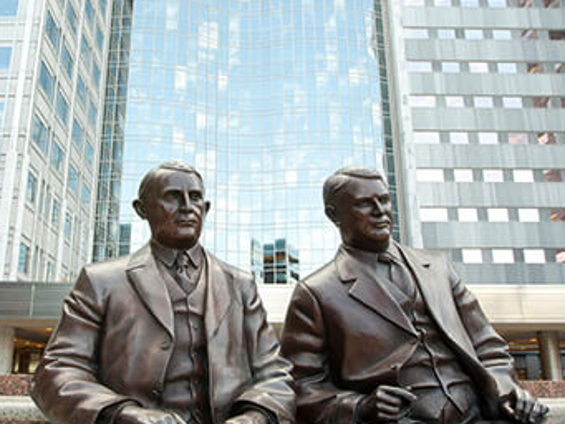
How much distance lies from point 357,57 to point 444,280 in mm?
45522

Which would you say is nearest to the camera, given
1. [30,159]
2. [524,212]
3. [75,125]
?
[30,159]

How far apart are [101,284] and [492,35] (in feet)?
153

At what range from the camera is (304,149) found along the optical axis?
44.2 metres

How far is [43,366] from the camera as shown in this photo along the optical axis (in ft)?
7.99

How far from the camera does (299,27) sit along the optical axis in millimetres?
47783

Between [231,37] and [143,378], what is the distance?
160 feet

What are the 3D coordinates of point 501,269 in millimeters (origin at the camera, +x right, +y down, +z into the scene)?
(14519, 3850, 38945)

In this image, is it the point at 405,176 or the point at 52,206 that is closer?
the point at 52,206

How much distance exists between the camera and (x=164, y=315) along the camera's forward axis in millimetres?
2626

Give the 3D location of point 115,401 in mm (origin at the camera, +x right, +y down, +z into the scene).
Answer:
(-690, 781, 2211)

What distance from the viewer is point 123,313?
2.63m

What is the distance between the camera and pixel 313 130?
44.5 meters

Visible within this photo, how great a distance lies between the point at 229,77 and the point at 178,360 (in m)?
46.5

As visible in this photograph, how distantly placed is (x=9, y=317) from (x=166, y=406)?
2143cm

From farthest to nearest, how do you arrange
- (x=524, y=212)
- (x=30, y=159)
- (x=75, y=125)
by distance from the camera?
(x=524, y=212), (x=75, y=125), (x=30, y=159)

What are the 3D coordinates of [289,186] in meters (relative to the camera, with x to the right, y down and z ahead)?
(0.41, -2.00, 43.49)

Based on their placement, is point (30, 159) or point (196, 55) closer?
point (30, 159)

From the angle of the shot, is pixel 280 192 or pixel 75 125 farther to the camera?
pixel 280 192

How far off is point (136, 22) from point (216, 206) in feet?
56.8

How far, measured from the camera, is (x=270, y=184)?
43842 mm

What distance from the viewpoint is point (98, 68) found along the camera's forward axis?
39.9m

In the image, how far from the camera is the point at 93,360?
2593 mm
